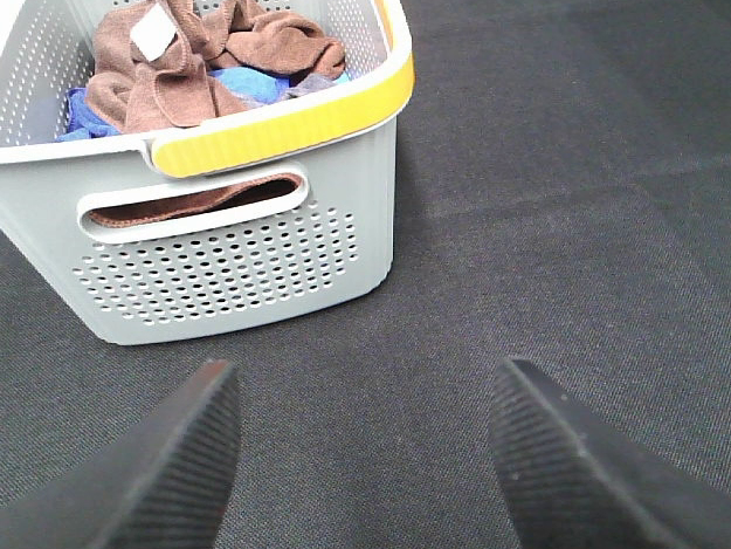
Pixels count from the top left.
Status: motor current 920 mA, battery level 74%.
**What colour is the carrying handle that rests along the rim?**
Yellow

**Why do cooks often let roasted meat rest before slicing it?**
Resting helps the meat keep more of its juices when it is cut.

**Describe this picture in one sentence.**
A perforated plastic basket holding crumpled cloths sits on a dark fabric surface, with two ridged gripper fingers in the foreground.

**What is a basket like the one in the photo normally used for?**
It is normally used for holding and carrying things such as laundry.

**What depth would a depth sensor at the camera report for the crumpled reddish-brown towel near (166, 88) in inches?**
16.6

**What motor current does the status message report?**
The motor current is reported as 920 mA.

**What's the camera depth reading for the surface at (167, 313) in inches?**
15.1

